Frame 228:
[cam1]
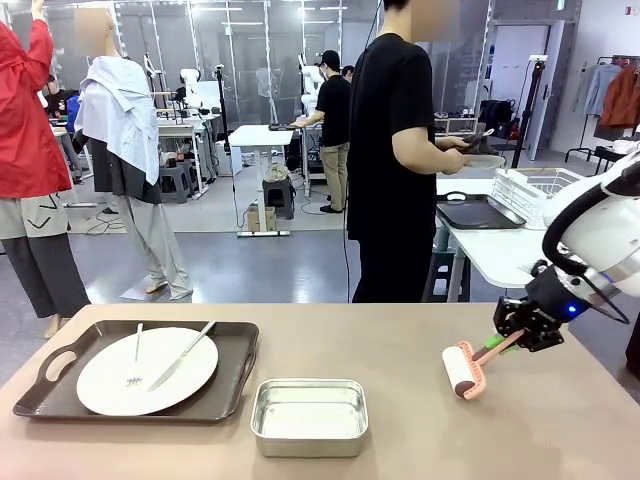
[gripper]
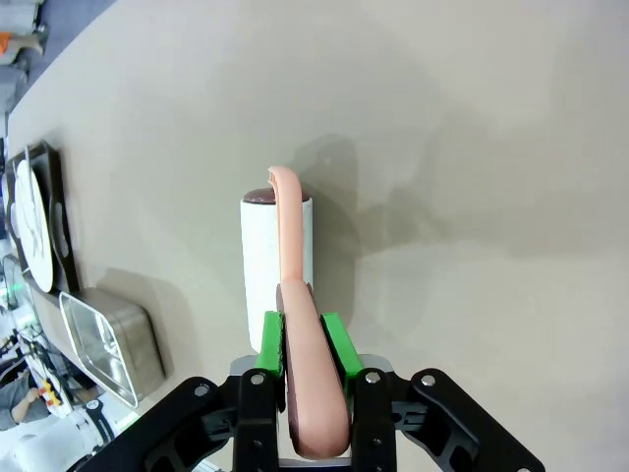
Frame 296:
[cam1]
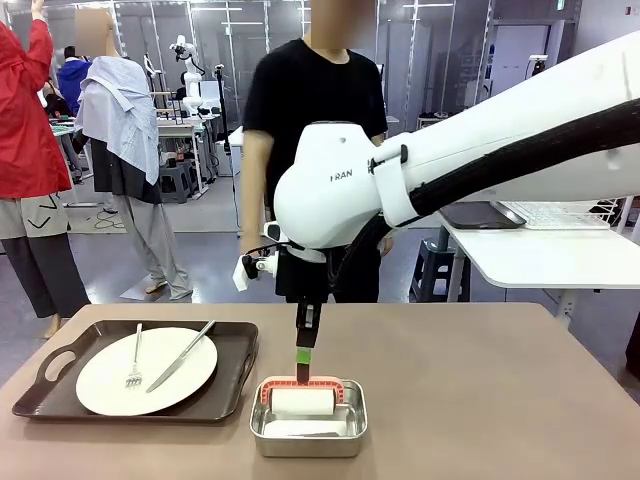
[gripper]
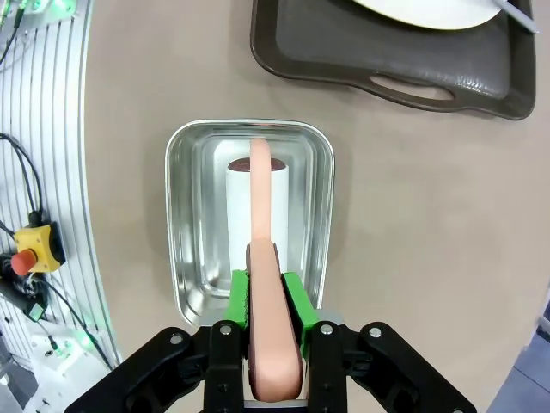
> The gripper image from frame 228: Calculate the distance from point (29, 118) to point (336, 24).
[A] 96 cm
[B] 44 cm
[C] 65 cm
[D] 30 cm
[C]
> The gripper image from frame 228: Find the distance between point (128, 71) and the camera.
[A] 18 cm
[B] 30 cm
[B]
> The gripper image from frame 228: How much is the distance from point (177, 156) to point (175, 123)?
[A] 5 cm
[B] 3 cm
[B]
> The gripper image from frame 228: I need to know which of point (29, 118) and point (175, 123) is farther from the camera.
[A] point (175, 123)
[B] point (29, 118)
[B]
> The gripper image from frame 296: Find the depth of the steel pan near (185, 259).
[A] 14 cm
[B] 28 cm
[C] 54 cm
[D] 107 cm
[B]
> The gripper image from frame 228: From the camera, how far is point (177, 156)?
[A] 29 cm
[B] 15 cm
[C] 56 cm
[A]
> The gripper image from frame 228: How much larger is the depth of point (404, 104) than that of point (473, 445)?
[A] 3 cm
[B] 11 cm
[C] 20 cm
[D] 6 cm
[B]
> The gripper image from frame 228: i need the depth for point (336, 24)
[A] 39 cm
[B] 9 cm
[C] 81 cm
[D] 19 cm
[D]
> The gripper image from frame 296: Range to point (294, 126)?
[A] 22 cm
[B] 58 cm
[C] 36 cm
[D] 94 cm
[A]
